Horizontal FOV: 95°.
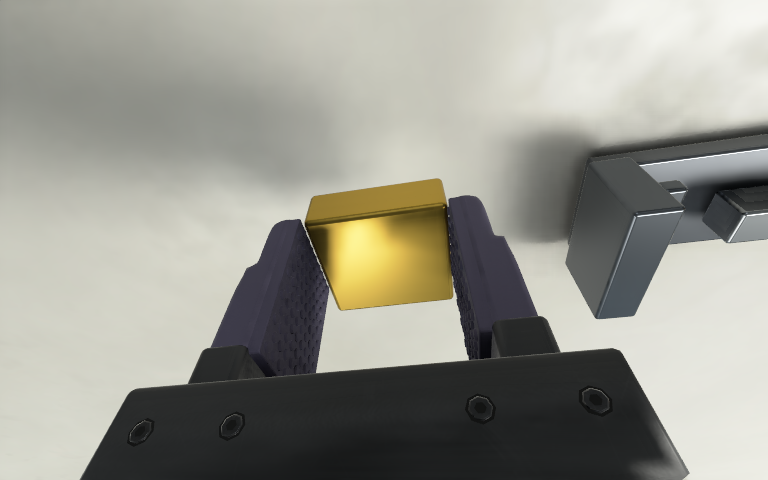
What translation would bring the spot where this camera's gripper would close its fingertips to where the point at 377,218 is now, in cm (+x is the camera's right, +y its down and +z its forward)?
(-0.1, -1.1, -1.1)

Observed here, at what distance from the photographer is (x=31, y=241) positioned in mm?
228

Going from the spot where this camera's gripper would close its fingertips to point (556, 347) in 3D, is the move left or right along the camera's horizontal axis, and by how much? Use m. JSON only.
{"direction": "right", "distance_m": 0.034}

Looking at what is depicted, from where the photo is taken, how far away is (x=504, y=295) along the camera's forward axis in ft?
0.268

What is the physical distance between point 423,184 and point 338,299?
0.195 ft

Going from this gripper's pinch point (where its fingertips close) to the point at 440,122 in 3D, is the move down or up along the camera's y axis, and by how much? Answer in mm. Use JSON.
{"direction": "up", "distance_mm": 61}

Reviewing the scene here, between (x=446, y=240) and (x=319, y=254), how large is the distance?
47mm

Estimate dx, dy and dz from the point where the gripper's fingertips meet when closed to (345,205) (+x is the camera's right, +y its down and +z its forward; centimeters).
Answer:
(-1.3, -1.5, -0.6)

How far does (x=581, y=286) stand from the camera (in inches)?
7.69

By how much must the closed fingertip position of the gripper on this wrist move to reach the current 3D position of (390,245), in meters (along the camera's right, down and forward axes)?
(0.003, -0.001, -0.003)

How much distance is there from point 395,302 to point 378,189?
49 millimetres

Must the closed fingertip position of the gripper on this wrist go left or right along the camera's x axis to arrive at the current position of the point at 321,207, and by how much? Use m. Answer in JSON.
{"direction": "left", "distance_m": 0.022}

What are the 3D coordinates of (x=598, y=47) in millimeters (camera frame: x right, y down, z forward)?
(93, -83, 153)

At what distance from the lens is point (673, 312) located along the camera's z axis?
27.1 cm

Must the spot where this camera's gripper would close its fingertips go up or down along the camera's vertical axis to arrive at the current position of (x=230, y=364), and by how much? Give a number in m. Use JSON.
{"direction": "down", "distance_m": 0.024}

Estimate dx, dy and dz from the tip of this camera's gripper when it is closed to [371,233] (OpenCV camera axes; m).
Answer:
(-0.004, -0.006, -0.007)

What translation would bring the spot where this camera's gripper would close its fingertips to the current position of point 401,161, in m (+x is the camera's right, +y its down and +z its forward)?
(0.010, -0.045, 0.058)

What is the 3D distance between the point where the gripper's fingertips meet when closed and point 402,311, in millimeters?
151

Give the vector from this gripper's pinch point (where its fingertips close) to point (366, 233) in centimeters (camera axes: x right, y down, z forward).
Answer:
(-0.5, -0.6, -0.7)

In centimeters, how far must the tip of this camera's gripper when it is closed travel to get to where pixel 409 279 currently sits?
1.8
